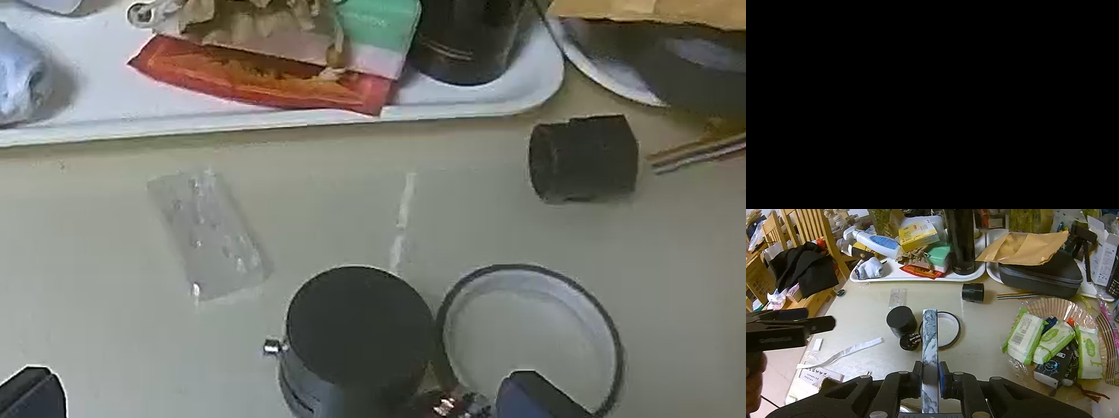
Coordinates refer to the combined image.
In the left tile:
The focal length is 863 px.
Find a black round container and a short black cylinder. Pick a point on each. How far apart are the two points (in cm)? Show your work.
Black round container: at (357, 350), depth ≈ 31.1 cm
Short black cylinder: at (585, 159), depth ≈ 40.2 cm
Difference across the image ≈ 14.1 cm
Depth difference = 40.2 − 31.1 = 9.1 cm
Distance = √(difference across the image² + depth difference²) = √(14.1² + 9.1²) = 16.8 cm
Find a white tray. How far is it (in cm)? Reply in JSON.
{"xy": [81, 119], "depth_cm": 43.3}
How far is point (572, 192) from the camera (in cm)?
41.2
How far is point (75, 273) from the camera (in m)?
0.376
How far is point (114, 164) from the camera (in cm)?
42.1
